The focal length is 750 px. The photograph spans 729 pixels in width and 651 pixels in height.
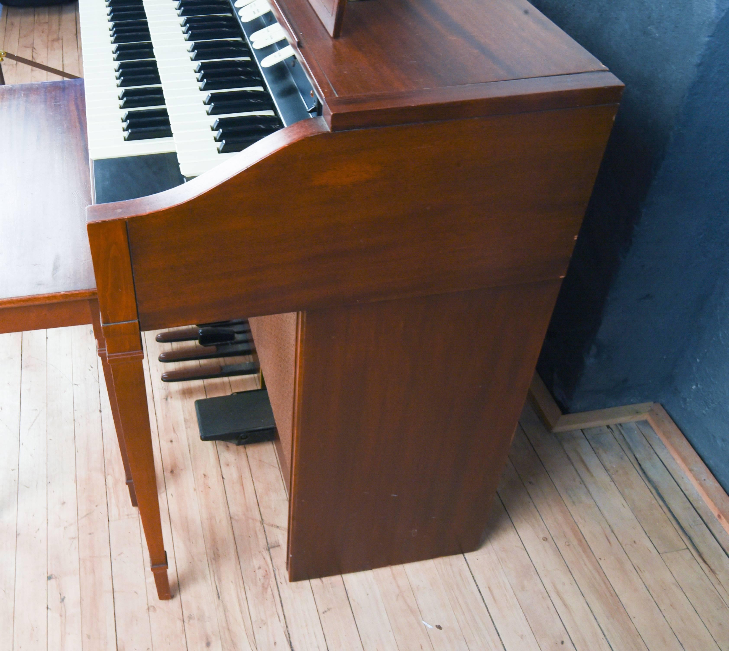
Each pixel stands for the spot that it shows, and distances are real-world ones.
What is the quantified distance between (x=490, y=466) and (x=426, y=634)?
0.35 m

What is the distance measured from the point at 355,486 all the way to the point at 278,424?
21 centimetres

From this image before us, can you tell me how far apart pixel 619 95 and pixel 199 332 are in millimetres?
1291

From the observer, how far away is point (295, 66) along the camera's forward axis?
43.4 inches

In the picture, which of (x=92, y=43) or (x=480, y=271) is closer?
(x=480, y=271)

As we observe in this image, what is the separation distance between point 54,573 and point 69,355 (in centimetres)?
64

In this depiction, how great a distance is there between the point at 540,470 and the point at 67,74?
1.89 metres

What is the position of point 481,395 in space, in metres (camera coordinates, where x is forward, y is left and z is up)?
(1.28, -0.20, -0.12)

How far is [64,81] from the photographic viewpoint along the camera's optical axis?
1.56m

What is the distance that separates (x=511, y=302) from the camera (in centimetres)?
114

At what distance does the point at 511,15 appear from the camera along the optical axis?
1090 mm

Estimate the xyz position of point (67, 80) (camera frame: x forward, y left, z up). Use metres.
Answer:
(1.55, 0.61, 0.51)

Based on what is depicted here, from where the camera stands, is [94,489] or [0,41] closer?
[94,489]

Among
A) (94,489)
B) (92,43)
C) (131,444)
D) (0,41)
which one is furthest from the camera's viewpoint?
(0,41)

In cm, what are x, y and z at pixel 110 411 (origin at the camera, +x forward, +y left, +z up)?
(182, 61, -21)

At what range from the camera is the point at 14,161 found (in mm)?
1310

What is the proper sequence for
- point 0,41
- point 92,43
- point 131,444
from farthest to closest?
1. point 0,41
2. point 92,43
3. point 131,444

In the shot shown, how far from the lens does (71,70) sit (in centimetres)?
313

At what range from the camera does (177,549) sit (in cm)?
155

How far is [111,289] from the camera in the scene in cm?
91

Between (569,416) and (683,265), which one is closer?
(683,265)

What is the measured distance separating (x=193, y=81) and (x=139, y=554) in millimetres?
940

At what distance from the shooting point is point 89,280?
3.52ft
